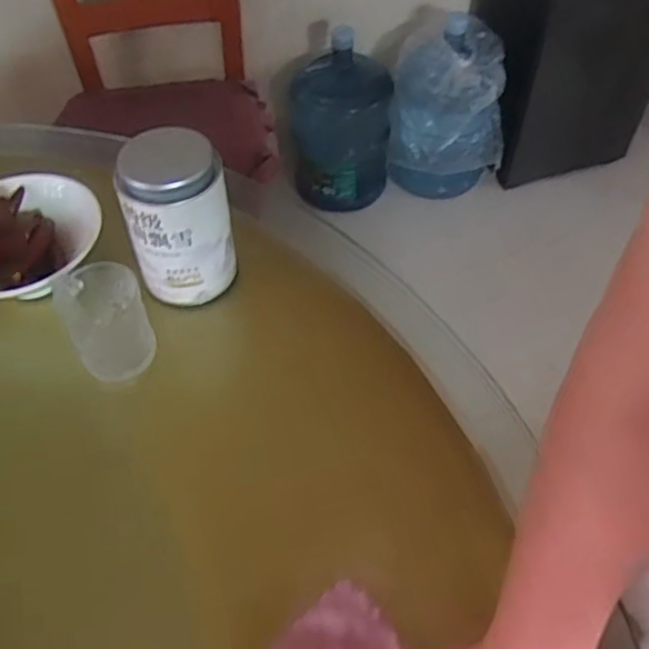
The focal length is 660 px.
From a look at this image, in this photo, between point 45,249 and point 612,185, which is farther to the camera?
point 612,185

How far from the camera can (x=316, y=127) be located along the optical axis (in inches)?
62.84

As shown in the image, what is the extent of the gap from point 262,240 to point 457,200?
121.4 cm

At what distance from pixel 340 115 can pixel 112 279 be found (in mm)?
1097

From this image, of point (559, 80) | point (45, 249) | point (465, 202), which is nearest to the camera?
point (45, 249)

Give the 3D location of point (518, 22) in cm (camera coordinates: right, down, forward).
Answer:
(41.4, -64.8, 142.2)

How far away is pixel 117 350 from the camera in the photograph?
62.4cm

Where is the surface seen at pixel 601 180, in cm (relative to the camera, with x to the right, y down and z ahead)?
(70.2, -36.9, 171.7)

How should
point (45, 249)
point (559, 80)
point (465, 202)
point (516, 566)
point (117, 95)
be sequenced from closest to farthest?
point (516, 566)
point (45, 249)
point (117, 95)
point (559, 80)
point (465, 202)

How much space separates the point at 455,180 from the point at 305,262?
3.642 feet

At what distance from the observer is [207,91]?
1531 mm

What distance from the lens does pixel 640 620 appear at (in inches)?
19.17

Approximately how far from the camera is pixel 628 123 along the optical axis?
5.845 ft

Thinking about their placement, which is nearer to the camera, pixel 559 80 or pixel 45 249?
pixel 45 249

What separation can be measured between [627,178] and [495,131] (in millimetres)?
338

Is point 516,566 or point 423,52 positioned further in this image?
point 423,52

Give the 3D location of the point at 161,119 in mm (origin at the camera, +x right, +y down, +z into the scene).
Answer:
(-398, -501, 1565)

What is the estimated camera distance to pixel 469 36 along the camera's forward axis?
1.546m

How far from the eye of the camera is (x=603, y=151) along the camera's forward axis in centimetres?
182.2

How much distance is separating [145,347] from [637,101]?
1.599 m

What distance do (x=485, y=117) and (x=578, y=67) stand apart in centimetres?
24.3

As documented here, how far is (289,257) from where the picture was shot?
2.427ft

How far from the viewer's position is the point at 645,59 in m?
1.654
